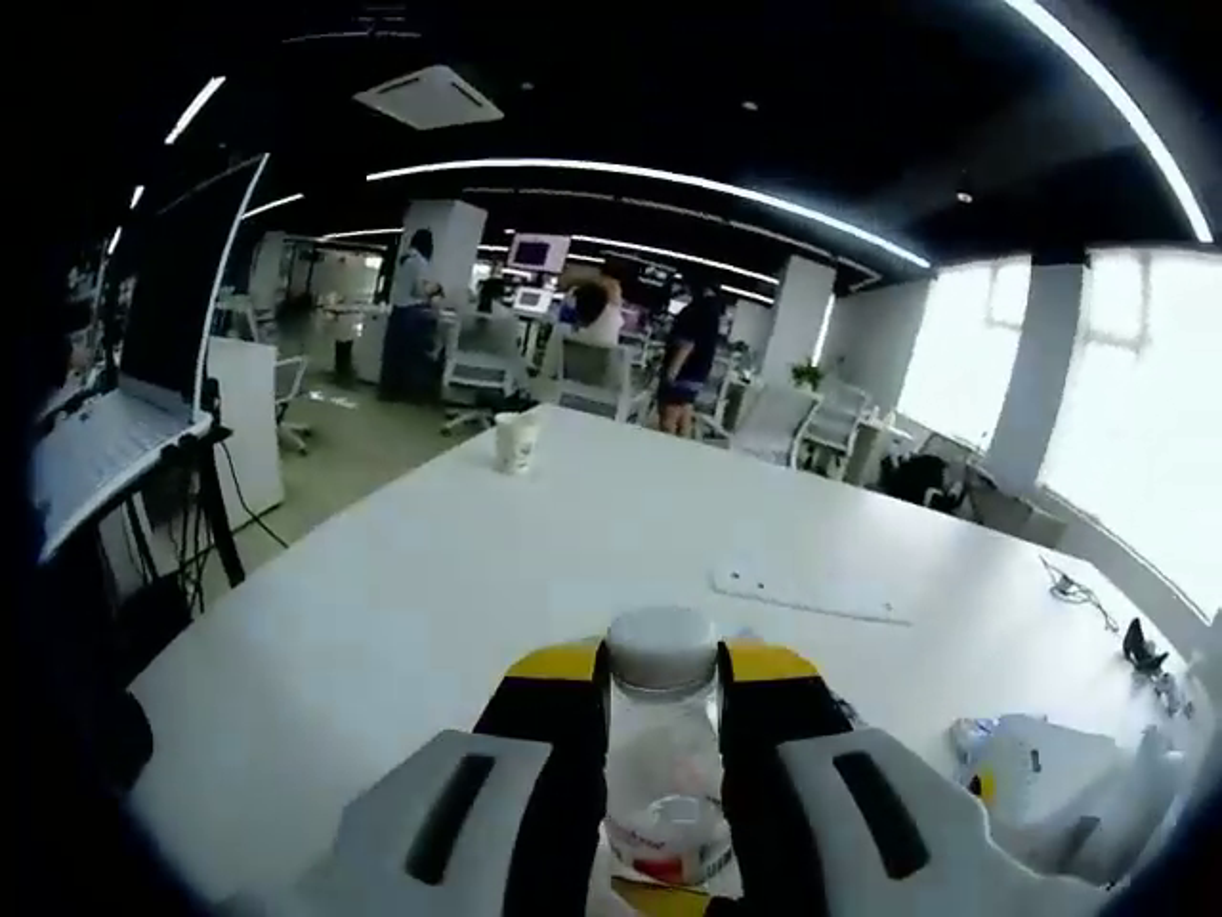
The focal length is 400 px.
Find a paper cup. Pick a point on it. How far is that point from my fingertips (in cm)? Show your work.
Where the fingertips would meet: at (641, 625), depth ≈ 12.4 cm
Paper cup: at (516, 428), depth ≈ 57.8 cm
Ahead = object depth - fingertip depth = 57.8 - 12.4 = 45.4 cm
Right of the fingertips ≈ -19.5 cm
Down from the fingertips ≈ -11.2 cm
Straight-line distance = √(ahead² + right² + down²) = √(45.4² + (-19.5)² + (-11.2)²) = 50.7 cm
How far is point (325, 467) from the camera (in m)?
1.748
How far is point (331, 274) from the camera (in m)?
3.136
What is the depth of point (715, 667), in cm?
10.2
